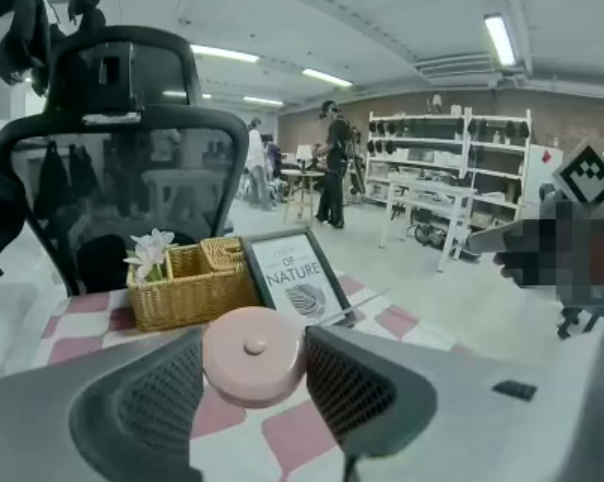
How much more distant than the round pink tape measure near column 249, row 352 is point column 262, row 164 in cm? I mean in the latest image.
Just about 327.1 cm.
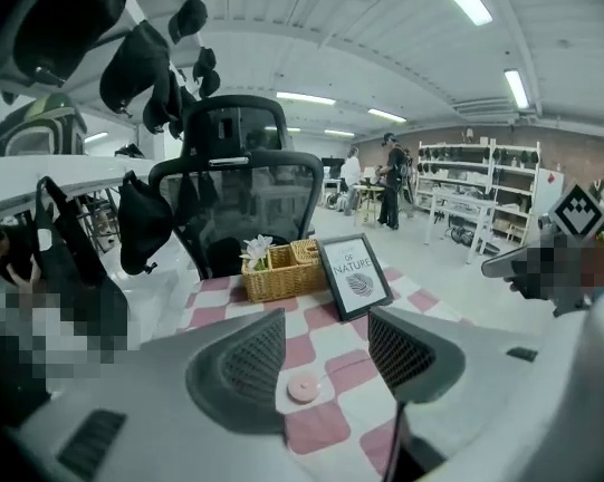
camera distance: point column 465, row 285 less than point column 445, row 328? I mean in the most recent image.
No
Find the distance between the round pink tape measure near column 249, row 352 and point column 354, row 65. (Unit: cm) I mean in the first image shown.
roughly 501.9 cm
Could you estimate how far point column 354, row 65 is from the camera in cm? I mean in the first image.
It's roughly 365.7 cm from the lens.
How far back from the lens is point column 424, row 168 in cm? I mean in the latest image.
Around 346.7 cm.
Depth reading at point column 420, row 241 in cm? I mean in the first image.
Estimated at 286.9 cm.
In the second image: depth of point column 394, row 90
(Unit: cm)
It's about 233.9 cm away.
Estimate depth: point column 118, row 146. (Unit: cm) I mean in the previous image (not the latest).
Point column 118, row 146 sits about 27.9 cm away.
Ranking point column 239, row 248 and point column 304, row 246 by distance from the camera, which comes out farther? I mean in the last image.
That would be point column 239, row 248.
